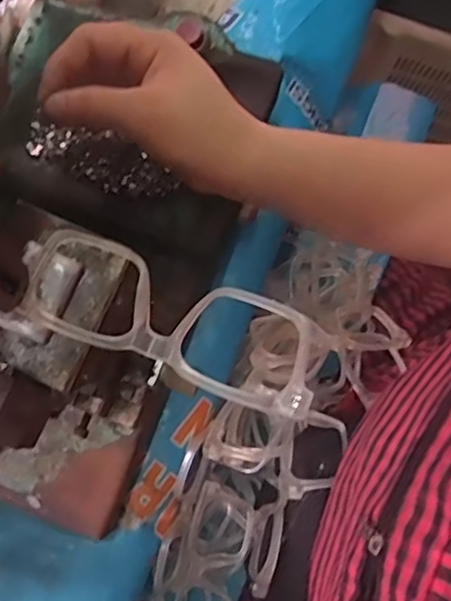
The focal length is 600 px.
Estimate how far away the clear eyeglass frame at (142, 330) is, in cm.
26.6
